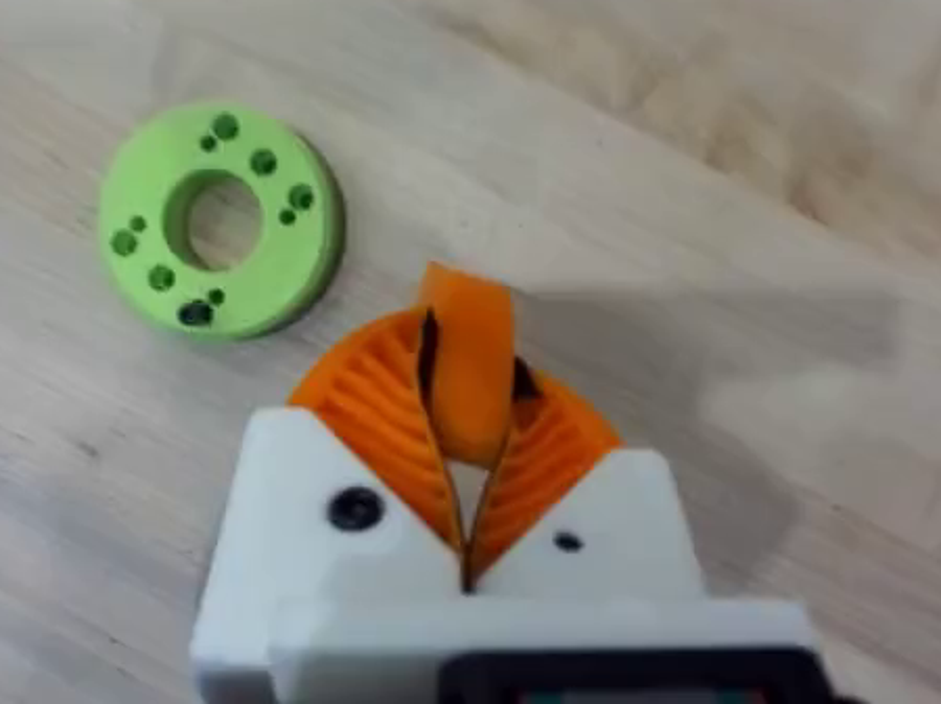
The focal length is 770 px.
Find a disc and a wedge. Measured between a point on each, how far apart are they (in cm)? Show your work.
Disc: pixel (220, 218), depth ≈ 30.1 cm
Wedge: pixel (467, 360), depth ≈ 18.1 cm
Gap across the image ≈ 10.7 cm
Depth gap = 30.1 - 18.1 = 12.0 cm
Straight-line distance = √(gap across the image² + depth gap²) = √(10.7² + 12.0²) = 16.1 cm
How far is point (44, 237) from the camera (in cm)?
30.5
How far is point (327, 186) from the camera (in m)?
0.282
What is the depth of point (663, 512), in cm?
15.0
